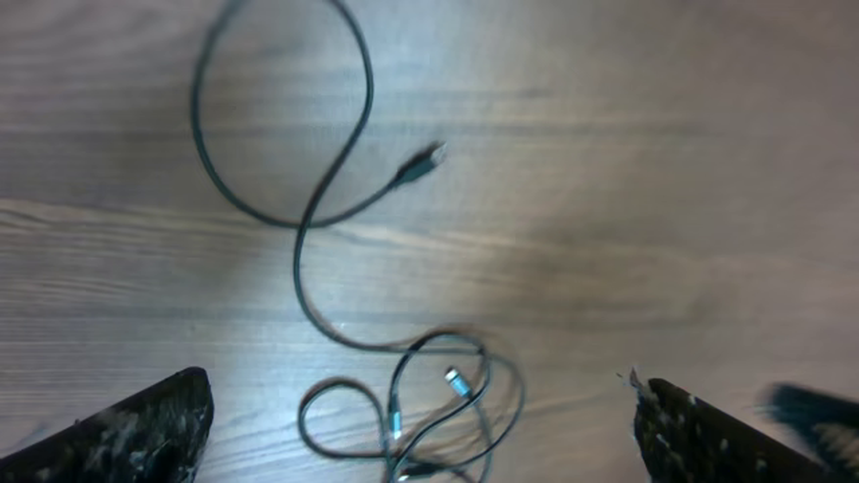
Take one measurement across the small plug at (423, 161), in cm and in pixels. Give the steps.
Actual size ≈ 5.0 cm
Edge pixels: (392, 183), (446, 147)
Apparent size = √((446 - 392)² + (183 - 147)²) = 65 px
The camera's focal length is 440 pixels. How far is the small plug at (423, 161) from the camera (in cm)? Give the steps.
Depth = focal length · actual size / apparent size = 440 · 5.0 / 65 = 33.8 cm
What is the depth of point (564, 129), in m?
0.35
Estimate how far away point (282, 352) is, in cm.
34.4
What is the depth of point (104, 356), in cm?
30.6
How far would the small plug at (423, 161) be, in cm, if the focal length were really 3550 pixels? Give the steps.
Depth = focal length · actual size / apparent size = 3550 · 5.0 / 65 = 273.1 cm
